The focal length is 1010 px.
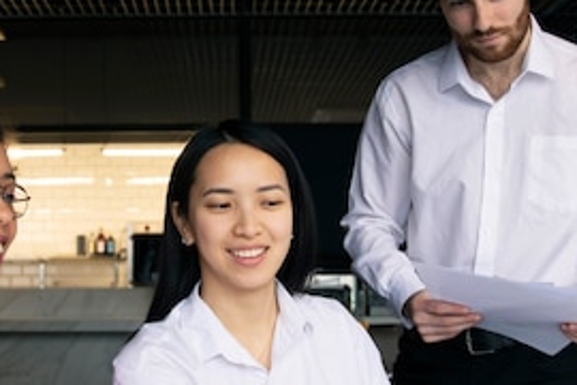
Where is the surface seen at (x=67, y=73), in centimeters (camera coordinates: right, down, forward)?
(-182, -98, 827)

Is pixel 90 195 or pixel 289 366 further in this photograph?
pixel 90 195

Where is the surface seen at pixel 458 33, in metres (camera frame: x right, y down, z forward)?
(0.36, -0.34, 2.19)

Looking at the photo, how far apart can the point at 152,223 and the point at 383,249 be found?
7781 mm

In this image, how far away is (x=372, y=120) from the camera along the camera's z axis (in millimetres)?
2438

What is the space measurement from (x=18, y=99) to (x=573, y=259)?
6.77m

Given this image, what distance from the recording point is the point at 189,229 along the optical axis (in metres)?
1.83

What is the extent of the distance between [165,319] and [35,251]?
27.8ft

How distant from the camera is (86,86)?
27.3 ft

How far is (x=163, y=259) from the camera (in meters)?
1.86

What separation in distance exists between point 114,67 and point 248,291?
6770 millimetres

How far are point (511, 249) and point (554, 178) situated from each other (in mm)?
177

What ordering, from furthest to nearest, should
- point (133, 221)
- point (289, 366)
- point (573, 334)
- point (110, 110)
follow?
1. point (133, 221)
2. point (110, 110)
3. point (573, 334)
4. point (289, 366)

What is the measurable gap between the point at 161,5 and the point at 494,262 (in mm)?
5790

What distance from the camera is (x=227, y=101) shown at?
8.07 m

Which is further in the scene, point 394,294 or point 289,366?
point 394,294

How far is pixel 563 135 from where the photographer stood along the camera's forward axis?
2.26 m

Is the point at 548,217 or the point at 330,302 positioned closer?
the point at 330,302

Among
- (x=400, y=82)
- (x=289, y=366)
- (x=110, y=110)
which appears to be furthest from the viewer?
(x=110, y=110)

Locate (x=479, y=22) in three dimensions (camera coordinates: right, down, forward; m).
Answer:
(0.39, -0.35, 2.12)

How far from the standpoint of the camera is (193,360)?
163cm

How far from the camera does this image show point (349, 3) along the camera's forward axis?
302 inches

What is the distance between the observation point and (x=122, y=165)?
9656 millimetres
